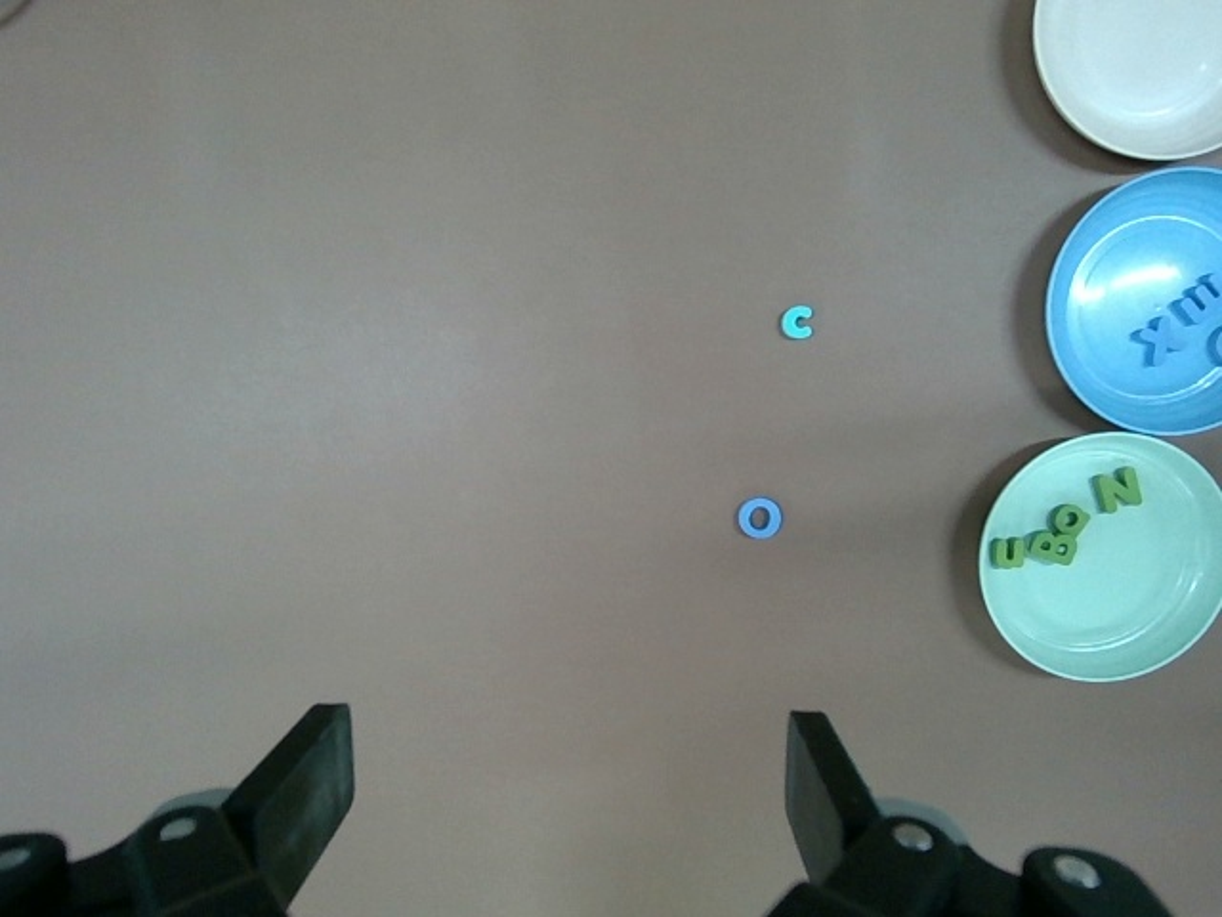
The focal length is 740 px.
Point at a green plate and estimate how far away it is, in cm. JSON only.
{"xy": [1100, 593], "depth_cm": 59.1}
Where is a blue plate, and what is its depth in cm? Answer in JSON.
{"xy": [1135, 287], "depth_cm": 56.6}
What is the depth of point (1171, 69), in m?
0.556
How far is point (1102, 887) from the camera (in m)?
0.092
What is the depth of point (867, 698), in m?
0.611
